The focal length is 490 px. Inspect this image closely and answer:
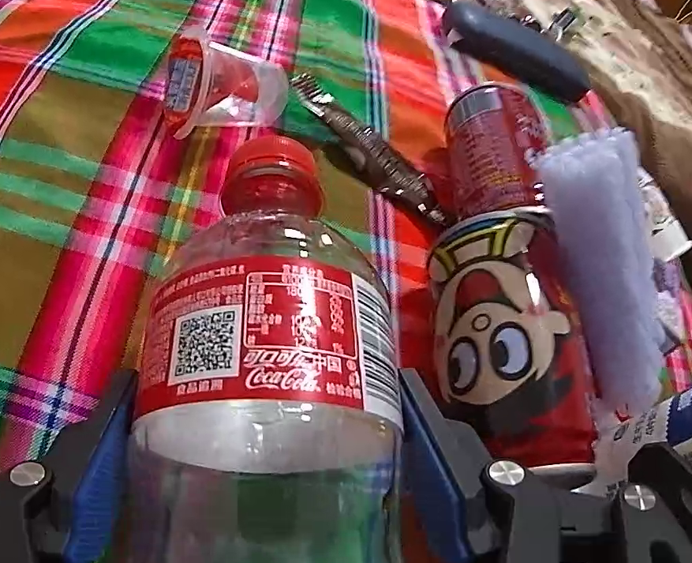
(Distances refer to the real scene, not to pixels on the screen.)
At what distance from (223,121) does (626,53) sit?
47.04 inches

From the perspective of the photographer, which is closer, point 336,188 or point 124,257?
point 124,257

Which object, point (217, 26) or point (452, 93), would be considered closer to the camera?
point (217, 26)

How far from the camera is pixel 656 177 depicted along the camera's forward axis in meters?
0.613

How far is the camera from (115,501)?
7.9cm

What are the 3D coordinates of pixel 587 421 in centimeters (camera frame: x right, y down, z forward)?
(6.8, 3.9, 11.9)

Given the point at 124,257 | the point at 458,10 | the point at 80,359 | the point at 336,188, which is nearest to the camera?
the point at 80,359

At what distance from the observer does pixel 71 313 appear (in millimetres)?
125

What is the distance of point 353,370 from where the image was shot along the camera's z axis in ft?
0.291

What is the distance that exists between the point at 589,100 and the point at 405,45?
0.213 m

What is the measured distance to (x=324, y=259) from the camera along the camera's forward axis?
0.103m

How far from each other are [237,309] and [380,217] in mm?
114

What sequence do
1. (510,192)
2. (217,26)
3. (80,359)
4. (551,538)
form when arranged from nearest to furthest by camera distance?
1. (551,538)
2. (80,359)
3. (510,192)
4. (217,26)

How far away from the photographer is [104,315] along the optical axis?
0.129 metres

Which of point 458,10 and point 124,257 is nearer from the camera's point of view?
point 124,257

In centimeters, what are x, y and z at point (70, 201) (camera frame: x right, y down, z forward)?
(-9.1, -2.6, 14.2)

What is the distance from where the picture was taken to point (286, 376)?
0.083 m

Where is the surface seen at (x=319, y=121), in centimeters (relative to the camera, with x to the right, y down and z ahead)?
(-1.0, -6.8, 20.0)

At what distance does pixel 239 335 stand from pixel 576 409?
3.64 inches

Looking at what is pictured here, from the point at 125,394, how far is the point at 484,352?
0.093 meters

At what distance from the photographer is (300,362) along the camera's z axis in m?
0.085

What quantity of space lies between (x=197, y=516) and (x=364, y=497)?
0.029 m

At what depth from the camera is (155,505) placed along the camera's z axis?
75 millimetres
